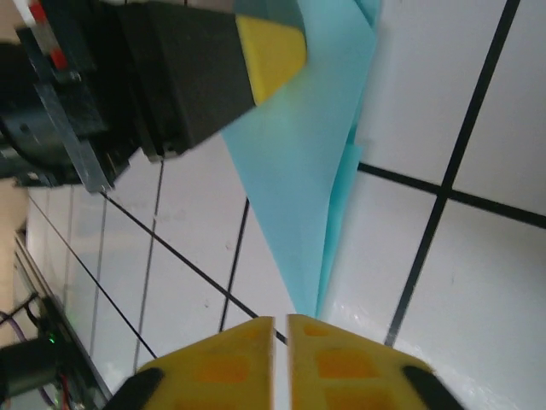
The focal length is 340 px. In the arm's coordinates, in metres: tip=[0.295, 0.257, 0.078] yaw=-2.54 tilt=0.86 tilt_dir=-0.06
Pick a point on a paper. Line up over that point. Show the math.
Paper: at (294, 153)
Spot straight below the gripper: (385, 290)
Error right in the picture ~ -0.044 m
Error up in the picture ~ 0.064 m
Picture right, in the arm's axes = (cos(yaw), sin(yaw)) = (cos(-2.54), sin(-2.54)) = (-0.824, -0.566)
Picture up, in the arm's axes = (-sin(yaw), cos(yaw)) = (0.566, -0.824)
Move = error right * picture right + error up * picture up = -0.044 * (-0.824, -0.566) + 0.064 * (0.566, -0.824) = (0.072, -0.028) m
Goal = tip + move = (0.295, 0.257) + (0.072, -0.028) = (0.367, 0.229) m
Length of the move = sqrt(0.072**2 + (-0.028)**2) = 0.077 m
Lined up to begin with (within 0.02 m)? 0.077 >= 0.02, so no
